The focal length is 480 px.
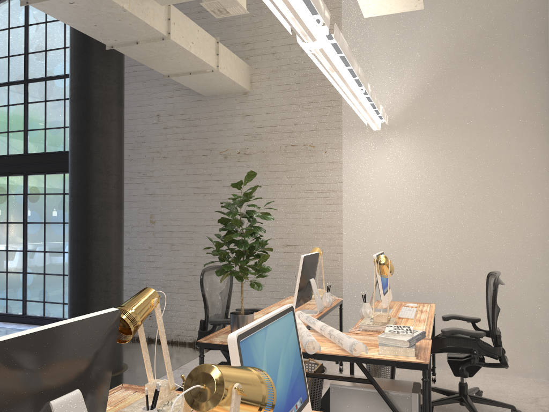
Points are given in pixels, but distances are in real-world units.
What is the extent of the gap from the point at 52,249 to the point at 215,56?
4032 mm

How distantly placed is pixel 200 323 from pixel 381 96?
298cm

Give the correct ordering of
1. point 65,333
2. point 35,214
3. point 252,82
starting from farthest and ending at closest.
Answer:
point 35,214, point 252,82, point 65,333

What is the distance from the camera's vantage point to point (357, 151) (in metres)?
5.11

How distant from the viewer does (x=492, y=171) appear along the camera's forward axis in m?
4.65

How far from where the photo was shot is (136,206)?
19.9ft

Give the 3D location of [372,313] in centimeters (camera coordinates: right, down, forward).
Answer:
(74, 76, 360)

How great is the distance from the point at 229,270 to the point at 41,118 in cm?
545

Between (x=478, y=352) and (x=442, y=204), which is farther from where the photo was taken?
(x=442, y=204)

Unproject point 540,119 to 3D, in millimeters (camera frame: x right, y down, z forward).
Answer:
(2530, -888, 4518)

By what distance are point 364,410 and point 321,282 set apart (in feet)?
7.73

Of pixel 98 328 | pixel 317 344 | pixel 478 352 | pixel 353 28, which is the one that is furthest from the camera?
pixel 353 28

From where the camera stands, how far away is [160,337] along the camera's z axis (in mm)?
1872

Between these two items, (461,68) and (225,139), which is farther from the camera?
(225,139)

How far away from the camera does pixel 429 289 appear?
4.84 meters

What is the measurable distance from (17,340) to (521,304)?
454cm

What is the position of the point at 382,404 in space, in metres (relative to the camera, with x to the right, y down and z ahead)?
(0.65, 1.15, 2.87)

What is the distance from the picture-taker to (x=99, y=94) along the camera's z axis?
462 centimetres

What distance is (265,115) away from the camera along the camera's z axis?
5.47 m

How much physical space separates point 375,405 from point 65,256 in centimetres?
539

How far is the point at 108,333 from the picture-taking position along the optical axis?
58.9 inches

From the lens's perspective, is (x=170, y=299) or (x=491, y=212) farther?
(x=170, y=299)

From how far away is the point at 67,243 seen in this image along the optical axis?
22.4 feet
